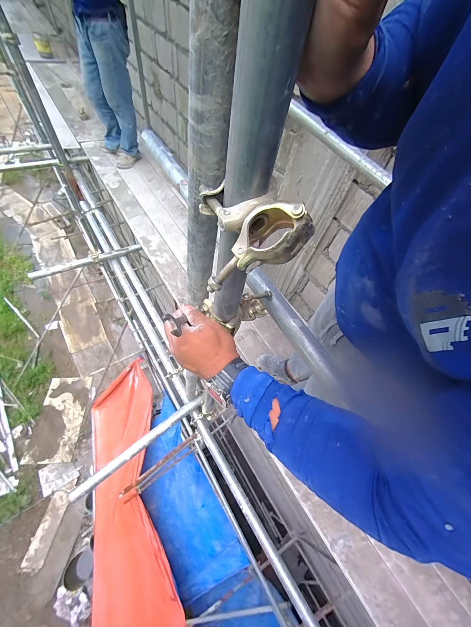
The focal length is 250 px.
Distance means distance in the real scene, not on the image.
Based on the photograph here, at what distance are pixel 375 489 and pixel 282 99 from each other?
1.120ft

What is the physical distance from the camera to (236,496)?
3.660ft

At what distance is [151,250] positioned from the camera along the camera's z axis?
5.509 ft

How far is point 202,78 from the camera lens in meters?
0.221

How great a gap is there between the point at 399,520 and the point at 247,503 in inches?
43.60

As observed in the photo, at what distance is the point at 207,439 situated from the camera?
121.7 centimetres

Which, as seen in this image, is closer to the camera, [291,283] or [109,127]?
[291,283]

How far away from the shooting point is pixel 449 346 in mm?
183

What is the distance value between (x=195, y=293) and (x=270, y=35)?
381mm

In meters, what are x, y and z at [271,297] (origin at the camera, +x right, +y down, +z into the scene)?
(0.075, -0.034, 0.516)

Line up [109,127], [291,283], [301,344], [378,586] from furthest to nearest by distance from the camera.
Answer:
1. [109,127]
2. [291,283]
3. [378,586]
4. [301,344]

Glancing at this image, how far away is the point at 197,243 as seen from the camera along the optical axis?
0.386 metres

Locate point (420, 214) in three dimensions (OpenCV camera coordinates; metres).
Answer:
(0.170, -0.091, 0.224)

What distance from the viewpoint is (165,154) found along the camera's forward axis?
0.694 meters

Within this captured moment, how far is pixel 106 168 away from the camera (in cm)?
217.9

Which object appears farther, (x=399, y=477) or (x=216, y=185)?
(x=216, y=185)

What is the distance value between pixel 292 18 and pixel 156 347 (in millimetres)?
1518

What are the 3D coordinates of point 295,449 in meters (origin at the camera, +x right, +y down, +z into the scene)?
(0.068, 0.155, 0.280)

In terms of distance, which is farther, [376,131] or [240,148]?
[376,131]

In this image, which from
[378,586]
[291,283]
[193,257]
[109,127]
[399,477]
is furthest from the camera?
[109,127]

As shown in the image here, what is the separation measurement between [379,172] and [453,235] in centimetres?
79.3

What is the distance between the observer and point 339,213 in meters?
1.307

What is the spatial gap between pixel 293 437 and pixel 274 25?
13.98 inches
